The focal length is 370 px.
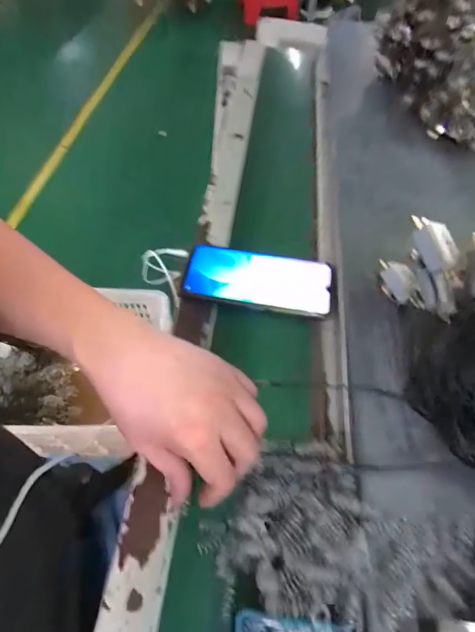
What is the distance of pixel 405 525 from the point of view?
0.249 metres

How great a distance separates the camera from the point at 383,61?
638 mm

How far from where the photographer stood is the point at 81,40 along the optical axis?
2094 millimetres

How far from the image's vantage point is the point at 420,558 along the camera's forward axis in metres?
0.238

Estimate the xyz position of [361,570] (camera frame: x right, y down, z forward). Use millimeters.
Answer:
(78, 160, 235)

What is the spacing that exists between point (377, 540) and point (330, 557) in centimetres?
3.4

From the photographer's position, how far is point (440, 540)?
0.244 metres

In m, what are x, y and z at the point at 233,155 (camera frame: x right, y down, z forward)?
(-0.009, -0.352, 0.820)

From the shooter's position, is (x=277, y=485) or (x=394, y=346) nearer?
(x=277, y=485)

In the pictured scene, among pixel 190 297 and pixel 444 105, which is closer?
pixel 190 297

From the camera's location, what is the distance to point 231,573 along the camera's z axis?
0.866 ft

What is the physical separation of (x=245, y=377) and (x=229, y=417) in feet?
0.135

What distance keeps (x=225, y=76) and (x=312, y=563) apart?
2.504ft

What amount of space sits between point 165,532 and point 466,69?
595 millimetres

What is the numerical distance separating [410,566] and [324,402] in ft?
0.399

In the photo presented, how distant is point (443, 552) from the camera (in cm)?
24.0

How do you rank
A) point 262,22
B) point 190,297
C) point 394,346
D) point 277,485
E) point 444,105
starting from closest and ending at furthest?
1. point 277,485
2. point 394,346
3. point 190,297
4. point 444,105
5. point 262,22

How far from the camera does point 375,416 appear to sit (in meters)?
0.300

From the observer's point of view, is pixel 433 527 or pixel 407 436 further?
pixel 407 436

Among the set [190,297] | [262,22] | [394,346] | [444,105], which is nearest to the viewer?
[394,346]

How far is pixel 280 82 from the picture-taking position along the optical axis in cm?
82.4

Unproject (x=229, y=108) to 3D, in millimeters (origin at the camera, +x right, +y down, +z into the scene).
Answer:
(-15, -400, 723)

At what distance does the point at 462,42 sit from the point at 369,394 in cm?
52.2
